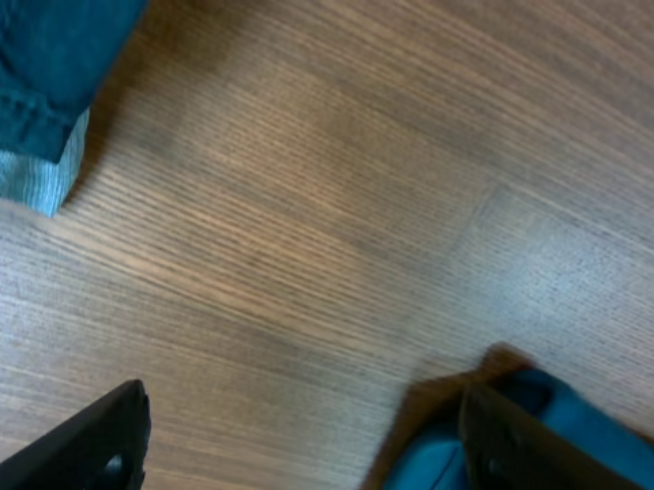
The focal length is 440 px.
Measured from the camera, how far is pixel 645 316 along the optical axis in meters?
0.230

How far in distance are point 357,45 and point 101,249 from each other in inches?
4.85

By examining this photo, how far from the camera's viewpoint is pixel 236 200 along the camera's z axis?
17.1 cm

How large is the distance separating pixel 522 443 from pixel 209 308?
13.8cm

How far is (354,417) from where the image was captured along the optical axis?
0.707 ft

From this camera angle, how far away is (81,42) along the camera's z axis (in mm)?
96

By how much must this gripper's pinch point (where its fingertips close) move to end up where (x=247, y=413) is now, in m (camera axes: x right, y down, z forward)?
(-0.032, 0.044, 0.108)

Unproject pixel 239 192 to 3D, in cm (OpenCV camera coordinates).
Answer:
(-3.4, -2.0, 17.0)

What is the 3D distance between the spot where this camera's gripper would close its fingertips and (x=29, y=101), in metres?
0.091

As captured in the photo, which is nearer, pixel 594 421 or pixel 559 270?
pixel 559 270

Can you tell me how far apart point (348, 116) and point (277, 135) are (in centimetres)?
2.8

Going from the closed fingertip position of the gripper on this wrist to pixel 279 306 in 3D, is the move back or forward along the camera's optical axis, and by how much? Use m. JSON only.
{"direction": "forward", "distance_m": 0.094}

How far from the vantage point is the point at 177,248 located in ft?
0.564

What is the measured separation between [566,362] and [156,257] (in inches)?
8.10

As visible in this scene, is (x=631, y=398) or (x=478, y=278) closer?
(x=478, y=278)

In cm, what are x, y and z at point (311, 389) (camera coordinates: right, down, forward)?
(-0.8, 6.8, 20.6)

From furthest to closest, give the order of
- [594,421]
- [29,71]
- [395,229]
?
[594,421] > [395,229] > [29,71]

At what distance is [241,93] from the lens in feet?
0.520

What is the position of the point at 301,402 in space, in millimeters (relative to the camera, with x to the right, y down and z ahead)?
(-12, 74, 207)

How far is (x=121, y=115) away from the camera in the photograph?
0.153 metres

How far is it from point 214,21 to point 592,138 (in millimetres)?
160

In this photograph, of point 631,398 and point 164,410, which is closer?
point 164,410

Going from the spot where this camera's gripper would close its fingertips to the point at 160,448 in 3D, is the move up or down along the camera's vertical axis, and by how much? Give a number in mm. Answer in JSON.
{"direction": "down", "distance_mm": 60}

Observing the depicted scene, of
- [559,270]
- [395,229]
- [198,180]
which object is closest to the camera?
[198,180]

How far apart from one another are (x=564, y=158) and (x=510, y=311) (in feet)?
0.238

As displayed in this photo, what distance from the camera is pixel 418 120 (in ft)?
0.572

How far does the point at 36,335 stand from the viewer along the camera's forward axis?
0.565ft
